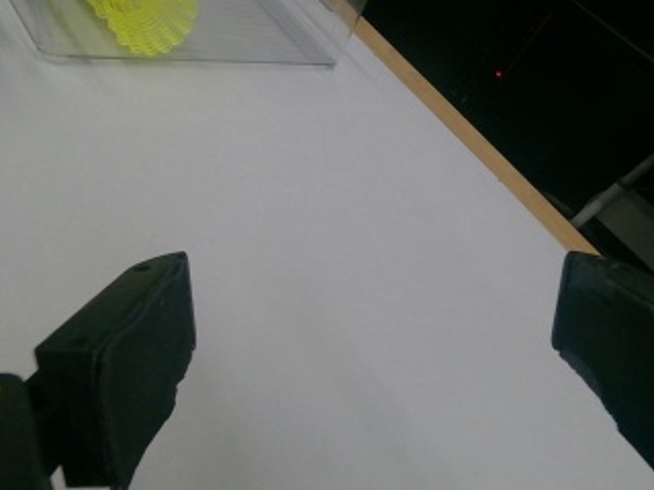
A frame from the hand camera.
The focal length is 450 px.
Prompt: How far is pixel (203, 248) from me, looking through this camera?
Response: About 23.1 centimeters.

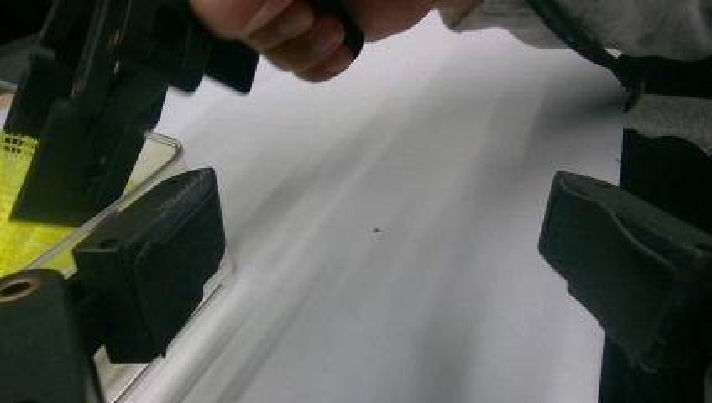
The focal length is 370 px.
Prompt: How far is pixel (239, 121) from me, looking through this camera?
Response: About 29.6 centimeters.

